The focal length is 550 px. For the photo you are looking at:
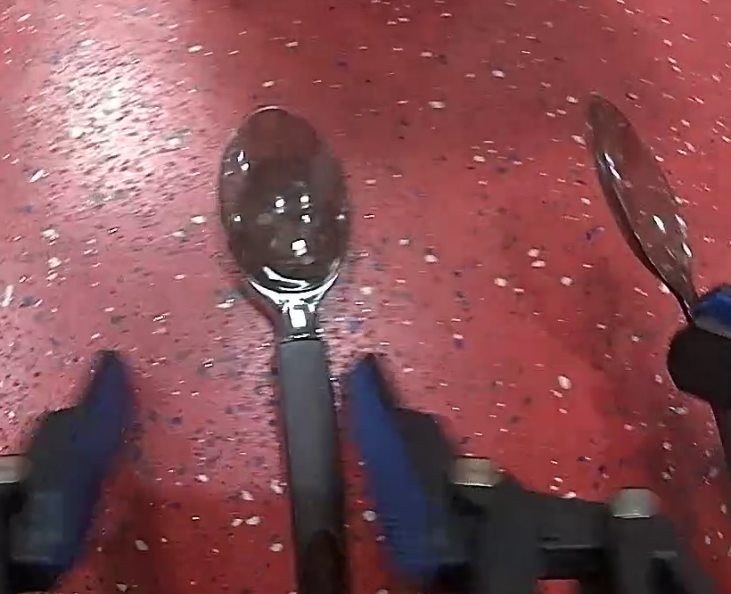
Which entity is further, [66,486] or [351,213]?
[351,213]

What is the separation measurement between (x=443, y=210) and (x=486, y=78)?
2.21 inches

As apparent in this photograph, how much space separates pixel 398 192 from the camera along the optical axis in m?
0.152

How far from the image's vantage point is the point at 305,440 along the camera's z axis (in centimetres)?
12.1

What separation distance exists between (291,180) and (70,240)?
60 mm

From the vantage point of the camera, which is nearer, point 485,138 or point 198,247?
point 198,247

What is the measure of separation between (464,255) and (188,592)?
110 mm

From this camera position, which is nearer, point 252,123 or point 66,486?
point 66,486

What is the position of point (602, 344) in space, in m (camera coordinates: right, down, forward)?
(0.071, 0.016, 0.152)

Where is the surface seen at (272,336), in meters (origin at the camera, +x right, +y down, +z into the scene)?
(-0.022, 0.010, 0.132)

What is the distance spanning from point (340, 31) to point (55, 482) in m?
0.156

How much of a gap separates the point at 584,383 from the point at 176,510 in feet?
0.365

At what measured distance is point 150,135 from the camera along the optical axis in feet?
0.460

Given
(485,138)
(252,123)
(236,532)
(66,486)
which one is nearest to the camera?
(66,486)

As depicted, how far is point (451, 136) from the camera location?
0.163m

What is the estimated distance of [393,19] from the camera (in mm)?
174

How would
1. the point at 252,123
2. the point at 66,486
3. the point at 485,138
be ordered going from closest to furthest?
1. the point at 66,486
2. the point at 252,123
3. the point at 485,138

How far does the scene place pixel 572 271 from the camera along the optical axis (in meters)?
0.157

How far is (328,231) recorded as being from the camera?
0.430 feet

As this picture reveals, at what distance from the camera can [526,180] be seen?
0.164 meters

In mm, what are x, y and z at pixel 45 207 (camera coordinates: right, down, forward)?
(-85, -23, 127)

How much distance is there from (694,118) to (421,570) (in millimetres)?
213

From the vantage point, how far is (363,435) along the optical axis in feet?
0.358
